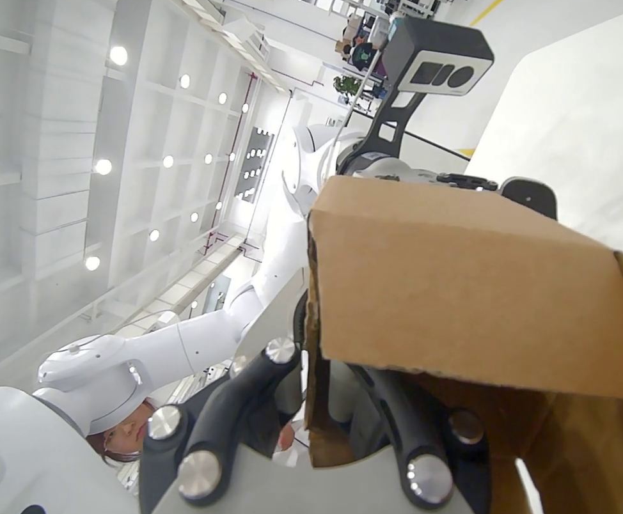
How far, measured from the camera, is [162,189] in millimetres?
6043

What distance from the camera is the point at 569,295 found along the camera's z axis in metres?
0.07

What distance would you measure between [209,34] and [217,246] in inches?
170.80

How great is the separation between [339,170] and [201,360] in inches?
15.00

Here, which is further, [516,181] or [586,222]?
[586,222]

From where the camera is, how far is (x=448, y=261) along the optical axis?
2.88 inches

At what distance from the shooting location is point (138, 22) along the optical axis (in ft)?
13.72

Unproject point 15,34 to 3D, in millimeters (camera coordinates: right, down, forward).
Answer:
(-3103, -2337, 2996)

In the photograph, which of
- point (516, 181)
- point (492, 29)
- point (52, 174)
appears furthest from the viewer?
point (52, 174)

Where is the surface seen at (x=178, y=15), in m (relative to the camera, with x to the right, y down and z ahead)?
(-2.140, -3.861, 4.797)

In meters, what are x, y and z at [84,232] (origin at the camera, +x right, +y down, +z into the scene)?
(-3.550, -0.385, 4.752)

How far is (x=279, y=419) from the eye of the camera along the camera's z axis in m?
0.08

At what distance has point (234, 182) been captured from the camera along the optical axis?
736.0 cm

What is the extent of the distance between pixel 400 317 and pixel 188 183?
289.58 inches

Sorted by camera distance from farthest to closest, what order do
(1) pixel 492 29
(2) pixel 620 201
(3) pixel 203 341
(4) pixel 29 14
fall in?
(4) pixel 29 14 > (1) pixel 492 29 > (3) pixel 203 341 > (2) pixel 620 201

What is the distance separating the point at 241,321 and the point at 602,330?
48.9 cm

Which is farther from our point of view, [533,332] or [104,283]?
[104,283]

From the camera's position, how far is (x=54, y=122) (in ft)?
12.34

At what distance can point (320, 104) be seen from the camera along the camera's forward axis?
6.54 metres

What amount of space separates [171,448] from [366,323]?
0.05 m

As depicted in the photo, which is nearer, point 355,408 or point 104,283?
point 355,408

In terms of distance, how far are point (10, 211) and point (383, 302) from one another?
5.24m

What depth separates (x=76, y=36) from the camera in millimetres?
3582
